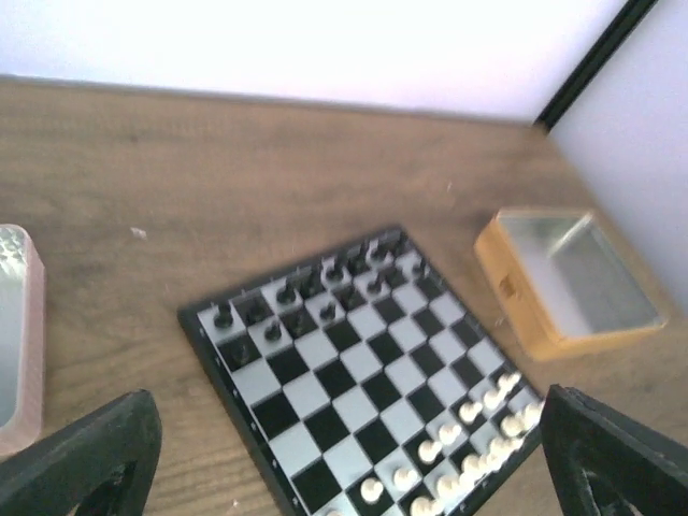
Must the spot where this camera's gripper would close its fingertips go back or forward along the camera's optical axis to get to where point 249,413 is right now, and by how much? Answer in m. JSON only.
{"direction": "forward", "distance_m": 0.251}

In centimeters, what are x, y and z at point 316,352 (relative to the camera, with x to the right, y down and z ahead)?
(-3.0, 8.5, 39.5)

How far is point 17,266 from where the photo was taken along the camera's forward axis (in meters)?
0.373

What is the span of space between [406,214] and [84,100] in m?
0.432

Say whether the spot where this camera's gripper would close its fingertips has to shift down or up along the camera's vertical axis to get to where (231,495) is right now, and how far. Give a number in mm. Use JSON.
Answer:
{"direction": "down", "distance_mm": 146}

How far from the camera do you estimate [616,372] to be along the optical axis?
51.2 centimetres

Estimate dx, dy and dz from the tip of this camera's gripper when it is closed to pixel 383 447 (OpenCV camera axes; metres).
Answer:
(0.029, 0.125, 0.266)

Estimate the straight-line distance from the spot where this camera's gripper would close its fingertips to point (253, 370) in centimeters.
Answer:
29.1

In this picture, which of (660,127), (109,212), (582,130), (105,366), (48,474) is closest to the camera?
(48,474)

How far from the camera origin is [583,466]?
0.079m

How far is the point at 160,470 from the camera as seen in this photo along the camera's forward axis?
0.319 m

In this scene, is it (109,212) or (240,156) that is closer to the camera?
(109,212)

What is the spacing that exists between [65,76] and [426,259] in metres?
0.523

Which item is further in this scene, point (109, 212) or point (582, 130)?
point (582, 130)

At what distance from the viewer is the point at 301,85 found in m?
0.658

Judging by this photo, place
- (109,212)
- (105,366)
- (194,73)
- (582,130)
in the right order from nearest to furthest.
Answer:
(105,366) < (109,212) < (194,73) < (582,130)

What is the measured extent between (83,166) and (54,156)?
3.2 centimetres

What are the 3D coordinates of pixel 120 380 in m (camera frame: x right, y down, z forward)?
(-0.189, 0.098, 0.347)

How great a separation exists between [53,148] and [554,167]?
2.489 feet

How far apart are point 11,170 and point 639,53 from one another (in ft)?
3.052

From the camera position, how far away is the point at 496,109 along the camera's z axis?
0.830m

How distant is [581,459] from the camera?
3.09 inches

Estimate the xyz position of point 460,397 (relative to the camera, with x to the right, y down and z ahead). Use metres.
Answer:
(0.110, 0.132, 0.411)

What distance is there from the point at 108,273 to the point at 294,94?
412mm

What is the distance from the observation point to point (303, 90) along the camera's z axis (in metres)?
0.666

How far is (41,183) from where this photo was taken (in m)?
0.433

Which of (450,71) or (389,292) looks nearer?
(389,292)
